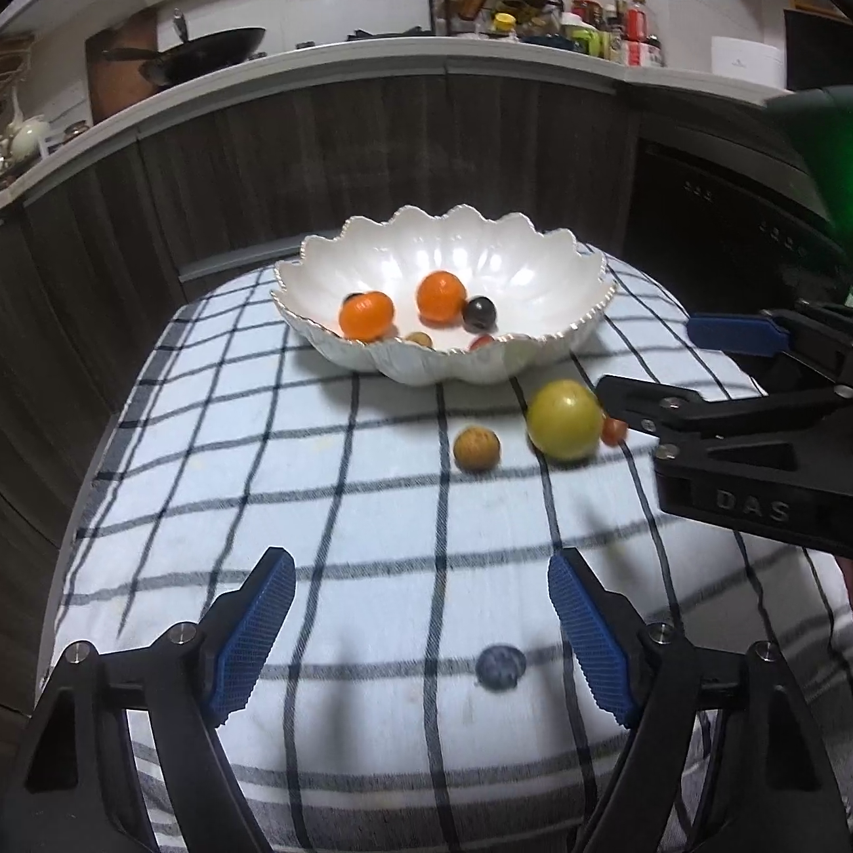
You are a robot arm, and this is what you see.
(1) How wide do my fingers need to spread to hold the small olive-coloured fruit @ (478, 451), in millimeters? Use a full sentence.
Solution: The small olive-coloured fruit @ (478, 451) is approximately 27 millimeters in width.
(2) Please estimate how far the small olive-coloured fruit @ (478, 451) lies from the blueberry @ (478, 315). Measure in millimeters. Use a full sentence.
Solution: The blueberry @ (478, 315) lies at a distance from the small olive-coloured fruit @ (478, 451) of about 141 millimeters.
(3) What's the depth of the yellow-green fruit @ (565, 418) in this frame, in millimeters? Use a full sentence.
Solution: The camera's distance to the yellow-green fruit @ (565, 418) comes out to 217 millimeters.
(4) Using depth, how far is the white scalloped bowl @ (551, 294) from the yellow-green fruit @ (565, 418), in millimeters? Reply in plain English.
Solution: Straight-line distance, the white scalloped bowl @ (551, 294) to the yellow-green fruit @ (565, 418): 188 millimeters.
